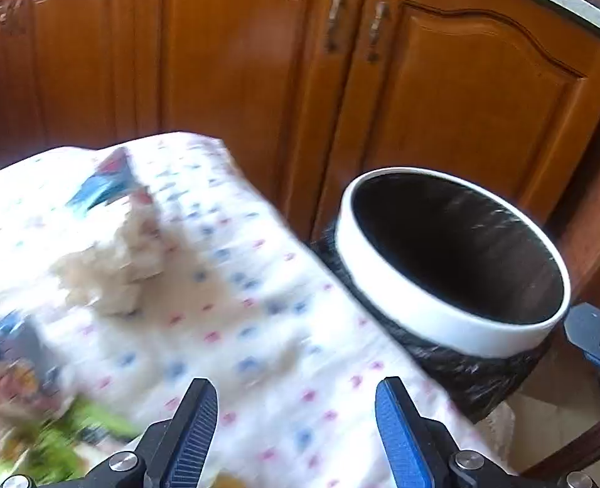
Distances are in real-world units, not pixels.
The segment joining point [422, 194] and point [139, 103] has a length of 718mm.
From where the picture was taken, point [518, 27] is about 489mm away.
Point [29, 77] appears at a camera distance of 864mm.
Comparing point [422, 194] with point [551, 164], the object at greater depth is point [551, 164].
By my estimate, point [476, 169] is 670mm from the camera.
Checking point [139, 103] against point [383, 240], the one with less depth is point [383, 240].
